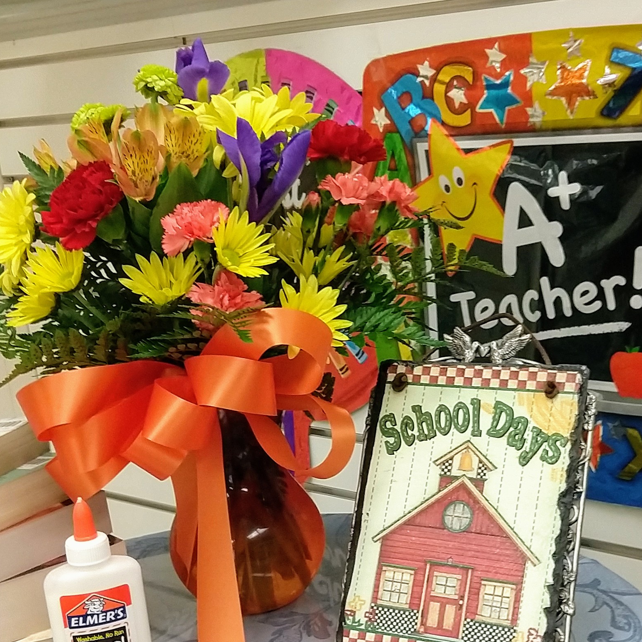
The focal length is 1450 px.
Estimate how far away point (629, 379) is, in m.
1.267
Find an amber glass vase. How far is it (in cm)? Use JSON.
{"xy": [264, 524], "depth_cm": 110.1}
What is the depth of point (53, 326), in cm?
102.4
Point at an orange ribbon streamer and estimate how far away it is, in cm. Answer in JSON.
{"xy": [192, 445], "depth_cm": 102.1}
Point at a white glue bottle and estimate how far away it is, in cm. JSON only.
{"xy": [99, 621], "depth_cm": 100.5}
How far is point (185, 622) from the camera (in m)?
1.151
